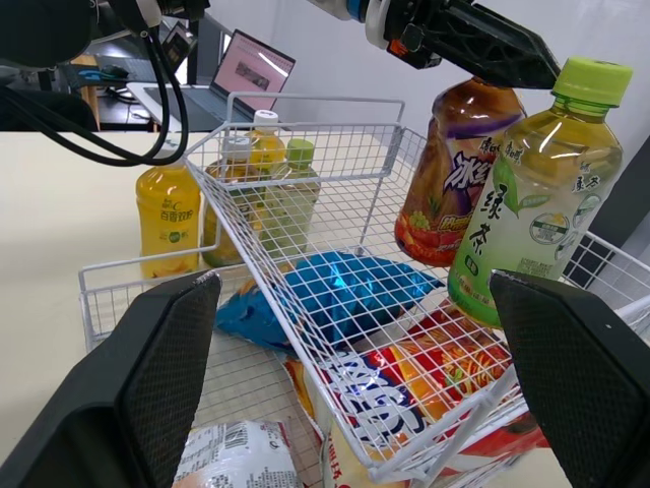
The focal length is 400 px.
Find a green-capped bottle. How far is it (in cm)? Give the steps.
Pixel: (556, 170)
Edges: (474, 318), (610, 63)
Size in the image = sqrt((610 - 474)^2 + (318 - 63)^2) = 289 px
Actual size ≈ 14.5 cm
Distance = focal length * actual size / size in the image = 400 * 14.5 / 289 = 20.1 cm
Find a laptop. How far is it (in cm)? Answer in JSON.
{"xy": [251, 66], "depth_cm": 119.1}
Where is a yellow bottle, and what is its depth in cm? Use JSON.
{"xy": [168, 192], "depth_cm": 35.4}
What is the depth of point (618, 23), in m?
0.626
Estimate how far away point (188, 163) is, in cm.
28.8
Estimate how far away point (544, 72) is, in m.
0.195
